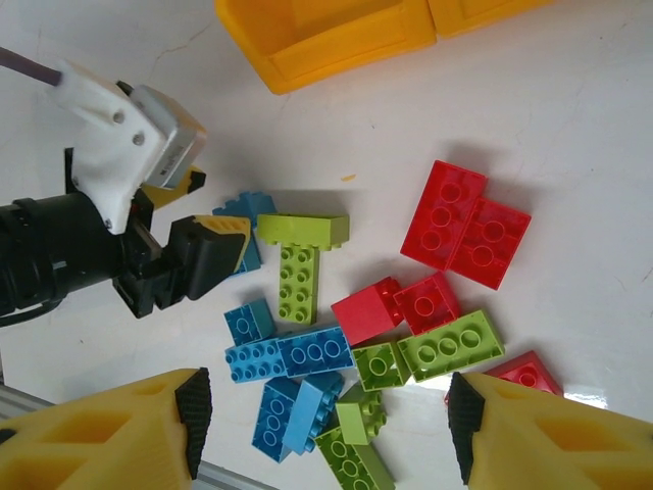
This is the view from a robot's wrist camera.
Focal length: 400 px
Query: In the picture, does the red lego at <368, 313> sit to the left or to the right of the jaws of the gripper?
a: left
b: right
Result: b
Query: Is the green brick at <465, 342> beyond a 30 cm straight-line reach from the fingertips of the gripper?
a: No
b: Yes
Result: a
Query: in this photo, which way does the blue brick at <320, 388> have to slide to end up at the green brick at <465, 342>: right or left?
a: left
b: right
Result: b
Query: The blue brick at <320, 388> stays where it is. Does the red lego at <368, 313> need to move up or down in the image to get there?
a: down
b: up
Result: a
